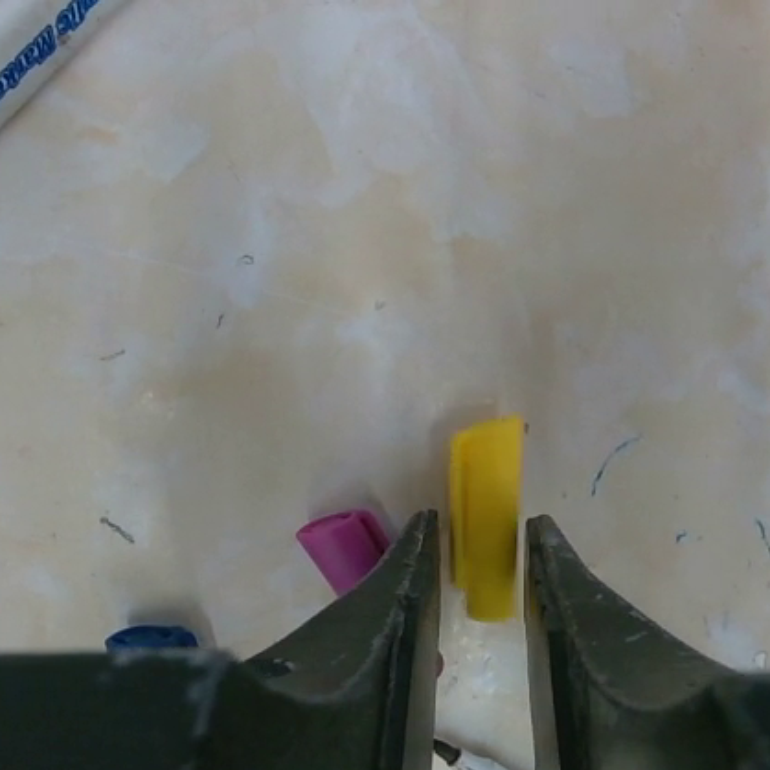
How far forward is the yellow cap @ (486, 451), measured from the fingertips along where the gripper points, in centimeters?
0.7 centimeters
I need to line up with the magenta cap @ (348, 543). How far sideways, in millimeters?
Left 27 millimeters
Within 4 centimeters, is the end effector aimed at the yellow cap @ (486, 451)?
Yes
